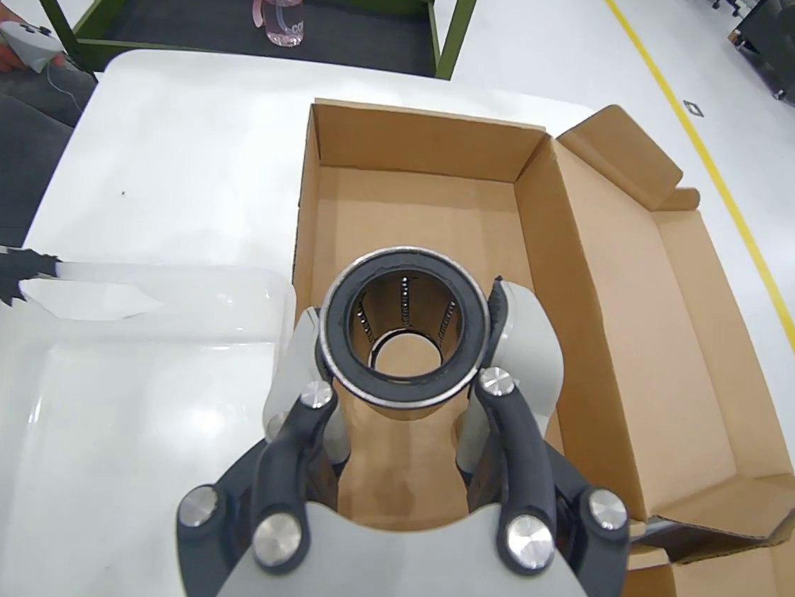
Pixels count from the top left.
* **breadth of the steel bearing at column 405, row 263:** 2.0in.
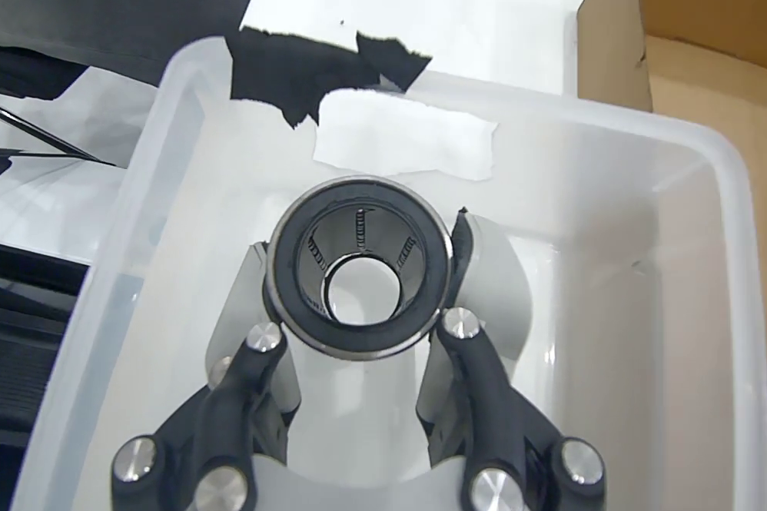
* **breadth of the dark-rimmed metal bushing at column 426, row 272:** 2.0in.
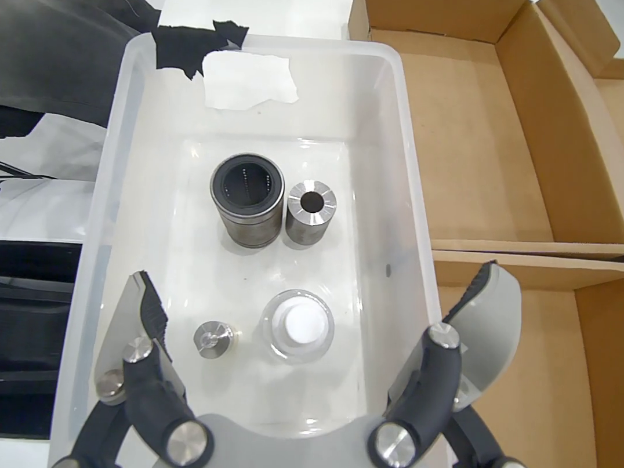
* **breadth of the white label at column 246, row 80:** 1.7in.
